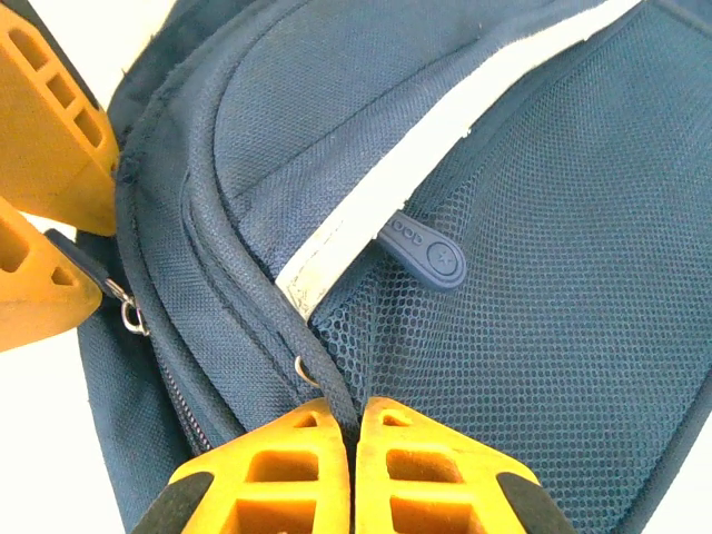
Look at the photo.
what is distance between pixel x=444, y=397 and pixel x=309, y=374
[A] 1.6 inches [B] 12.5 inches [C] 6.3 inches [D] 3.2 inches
A
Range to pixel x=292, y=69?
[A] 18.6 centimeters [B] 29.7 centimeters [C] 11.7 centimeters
C
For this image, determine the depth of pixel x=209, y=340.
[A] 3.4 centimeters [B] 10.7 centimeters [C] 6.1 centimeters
B
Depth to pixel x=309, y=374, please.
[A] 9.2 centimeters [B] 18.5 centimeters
A
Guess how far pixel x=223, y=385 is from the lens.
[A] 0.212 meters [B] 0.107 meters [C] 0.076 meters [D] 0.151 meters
B
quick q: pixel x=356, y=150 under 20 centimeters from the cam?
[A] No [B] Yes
B
